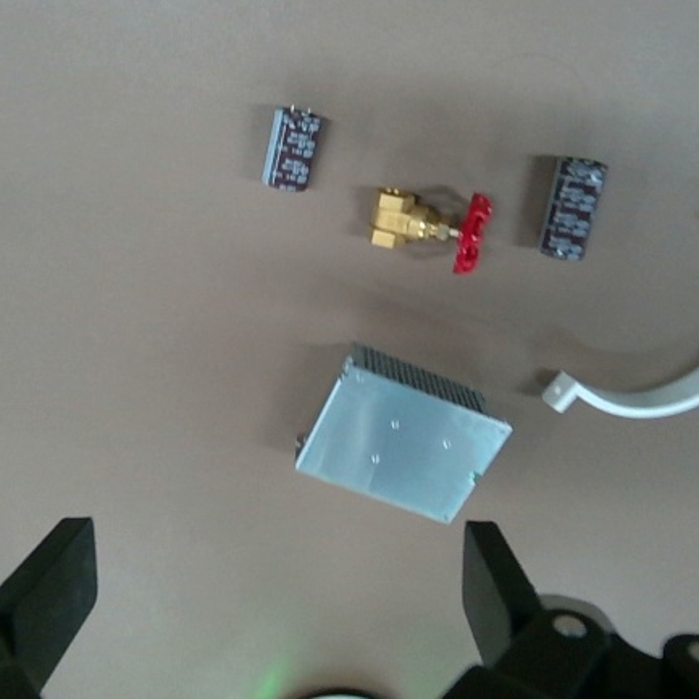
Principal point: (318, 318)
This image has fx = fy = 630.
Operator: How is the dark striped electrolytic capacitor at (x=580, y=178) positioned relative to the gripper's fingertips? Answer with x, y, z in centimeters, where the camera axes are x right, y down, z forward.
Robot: 17.2, -14.9, 22.0
